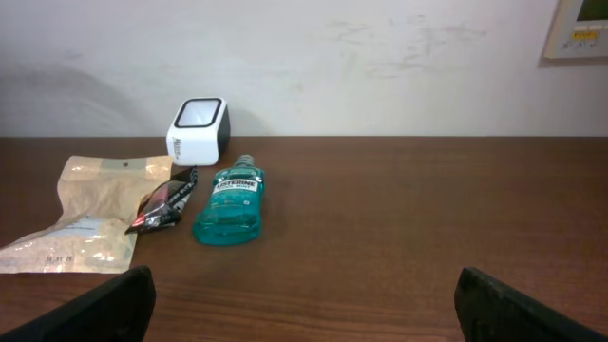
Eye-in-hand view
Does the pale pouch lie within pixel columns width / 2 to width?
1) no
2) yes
1

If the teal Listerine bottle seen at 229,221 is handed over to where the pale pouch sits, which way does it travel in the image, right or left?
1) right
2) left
2

